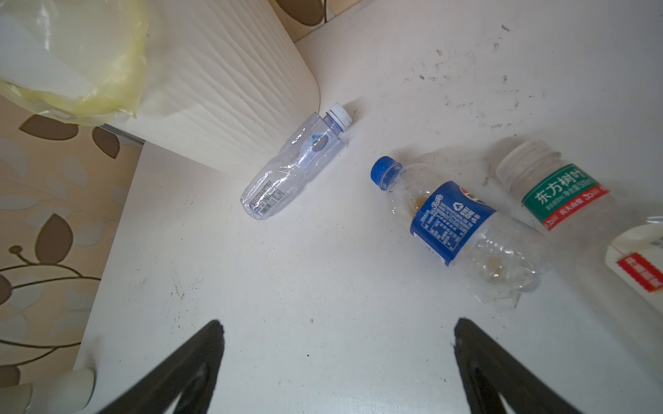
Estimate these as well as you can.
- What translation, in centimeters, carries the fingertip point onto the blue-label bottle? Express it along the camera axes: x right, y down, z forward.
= (8.9, -3.5, 8.0)
